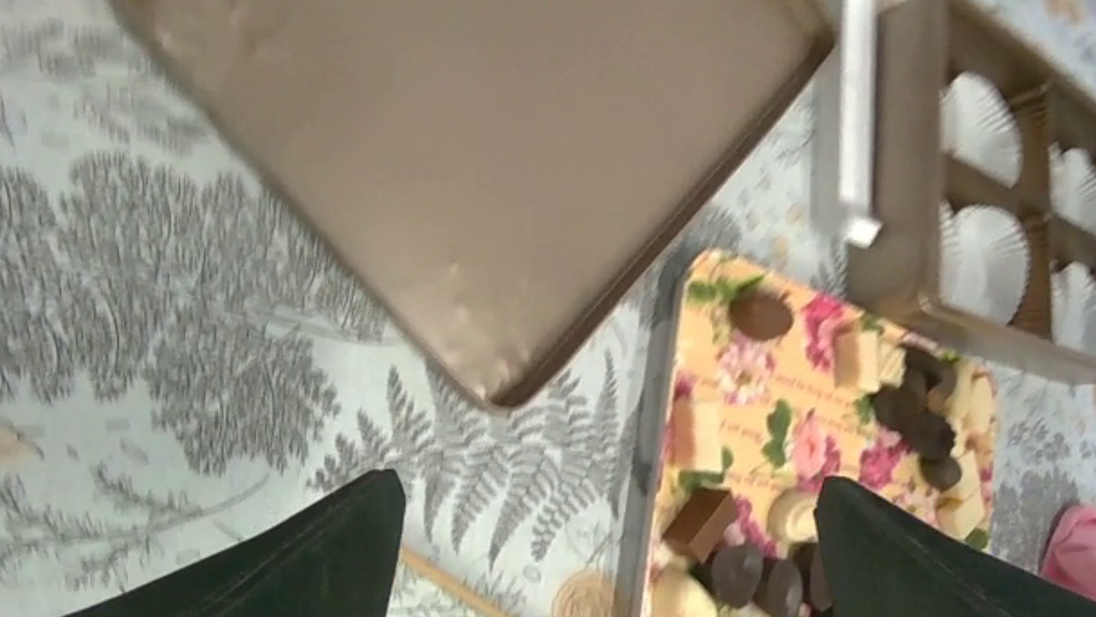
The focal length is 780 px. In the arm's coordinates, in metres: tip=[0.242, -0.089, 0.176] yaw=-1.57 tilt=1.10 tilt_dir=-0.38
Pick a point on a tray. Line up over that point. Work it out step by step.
Tray: at (776, 390)
Spot straight below the gripper: (343, 477)
Gap right in the picture ~ 0.228 m
Gap up in the picture ~ 0.047 m
Picture right, in the arm's axes = (cos(yaw), sin(yaw)) = (cos(-1.57), sin(-1.57)) = (0.001, -1.000)
Picture up, in the arm's axes = (-sin(yaw), cos(yaw)) = (1.000, 0.001)
Move = gap right * picture right + gap up * picture up = 0.228 * (0.001, -1.000) + 0.047 * (1.000, 0.001) = (0.047, -0.228) m
Target = tip + move = (0.242, -0.089) + (0.047, -0.228) = (0.289, -0.317) m
Length of the move = sqrt(0.047**2 + (-0.228)**2) = 0.233 m
Lined up to begin with (within 0.02 m)? 0.233 >= 0.02, so no
